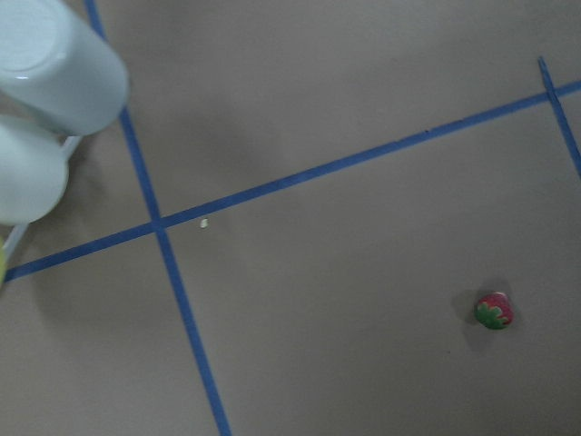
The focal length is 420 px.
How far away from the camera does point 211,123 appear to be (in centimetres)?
38.9

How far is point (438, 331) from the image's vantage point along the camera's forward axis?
0.390 m

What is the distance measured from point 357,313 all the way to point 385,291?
33 mm

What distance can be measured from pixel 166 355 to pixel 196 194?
14.4cm

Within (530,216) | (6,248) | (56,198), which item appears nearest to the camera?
(56,198)

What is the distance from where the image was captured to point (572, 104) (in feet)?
1.378

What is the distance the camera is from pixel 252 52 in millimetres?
397

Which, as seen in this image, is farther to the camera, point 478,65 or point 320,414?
point 478,65

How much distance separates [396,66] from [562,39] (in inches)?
7.01

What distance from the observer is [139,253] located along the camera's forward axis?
373 millimetres

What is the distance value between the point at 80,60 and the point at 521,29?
40.8cm

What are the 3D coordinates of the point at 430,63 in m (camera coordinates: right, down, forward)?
(0.136, -0.153, 0.412)

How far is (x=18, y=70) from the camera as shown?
233mm

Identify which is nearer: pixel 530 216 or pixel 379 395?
pixel 379 395

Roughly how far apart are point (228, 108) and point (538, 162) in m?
0.305

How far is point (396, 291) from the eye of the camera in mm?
390

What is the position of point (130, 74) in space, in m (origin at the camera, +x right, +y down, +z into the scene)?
(-0.147, -0.134, 0.386)

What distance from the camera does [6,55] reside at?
23.1 cm

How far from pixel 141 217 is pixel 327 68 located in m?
0.221

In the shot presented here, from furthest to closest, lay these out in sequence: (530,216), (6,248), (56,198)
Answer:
(530,216), (6,248), (56,198)

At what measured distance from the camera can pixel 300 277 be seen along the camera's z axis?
1.258ft

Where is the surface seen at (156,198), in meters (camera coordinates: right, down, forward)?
(-0.120, -0.020, 0.379)
